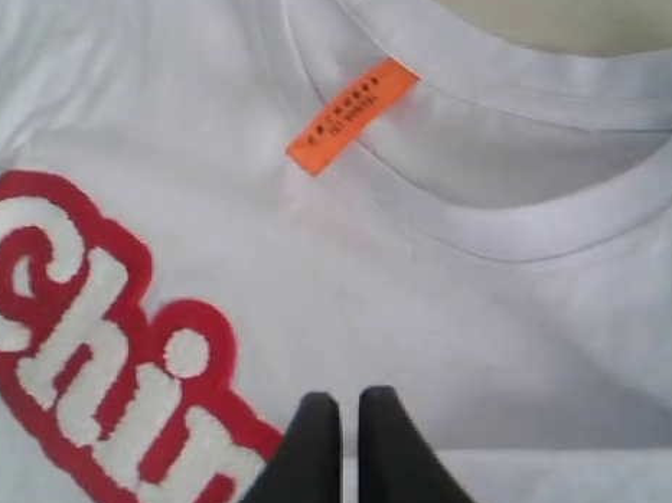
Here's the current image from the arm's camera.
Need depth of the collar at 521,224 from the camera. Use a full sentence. The camera depth at the collar at 521,224 is 0.213 metres.
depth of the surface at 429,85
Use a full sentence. As far as I can tell, the surface at 429,85 is 0.245 metres from the camera.
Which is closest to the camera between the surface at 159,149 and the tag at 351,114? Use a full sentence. Of the surface at 159,149 and the tag at 351,114, the shallower in depth is the tag at 351,114.
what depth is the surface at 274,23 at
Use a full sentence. Looking through the camera, the surface at 274,23 is about 0.264 metres away.
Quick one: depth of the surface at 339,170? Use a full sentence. Measured from the camera, the surface at 339,170 is 0.252 metres away.
